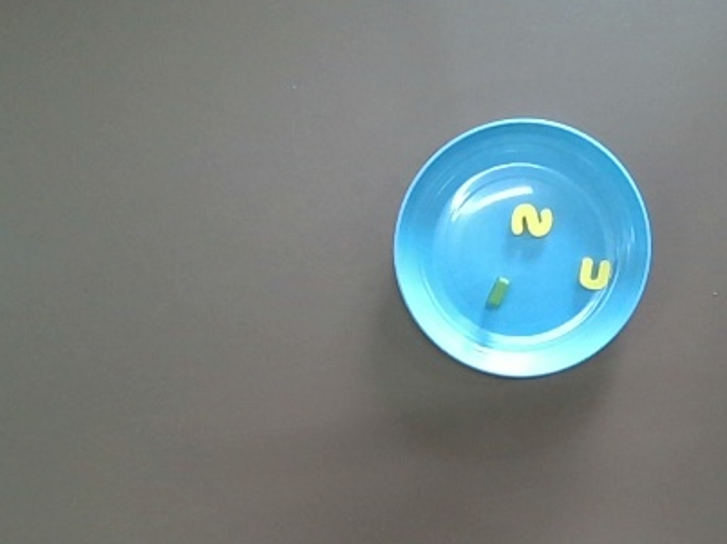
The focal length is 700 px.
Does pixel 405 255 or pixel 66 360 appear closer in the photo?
pixel 405 255

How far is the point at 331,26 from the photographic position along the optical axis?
566 millimetres

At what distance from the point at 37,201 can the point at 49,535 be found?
0.914 feet

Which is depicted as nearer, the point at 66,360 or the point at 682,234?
the point at 682,234

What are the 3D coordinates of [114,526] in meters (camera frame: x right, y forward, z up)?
(-0.208, 0.594, -0.215)

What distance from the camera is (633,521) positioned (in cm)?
55.1

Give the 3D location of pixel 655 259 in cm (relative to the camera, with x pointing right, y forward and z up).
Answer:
(23.5, 54.6, 1.1)

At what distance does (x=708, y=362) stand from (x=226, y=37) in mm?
464

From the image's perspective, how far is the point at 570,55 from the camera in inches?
21.61

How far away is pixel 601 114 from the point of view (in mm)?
548

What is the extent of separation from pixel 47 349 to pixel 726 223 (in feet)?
1.84

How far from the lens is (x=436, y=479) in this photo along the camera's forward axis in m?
0.57

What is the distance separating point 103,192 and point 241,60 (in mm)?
152

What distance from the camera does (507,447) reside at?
0.56 metres

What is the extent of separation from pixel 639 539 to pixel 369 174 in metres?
0.38

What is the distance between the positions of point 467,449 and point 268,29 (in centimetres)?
36.9

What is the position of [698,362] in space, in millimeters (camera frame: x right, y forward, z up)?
(274, 544, -73)

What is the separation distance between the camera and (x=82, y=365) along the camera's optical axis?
0.59 metres

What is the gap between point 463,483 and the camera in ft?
1.85

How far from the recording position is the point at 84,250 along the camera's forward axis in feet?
1.94
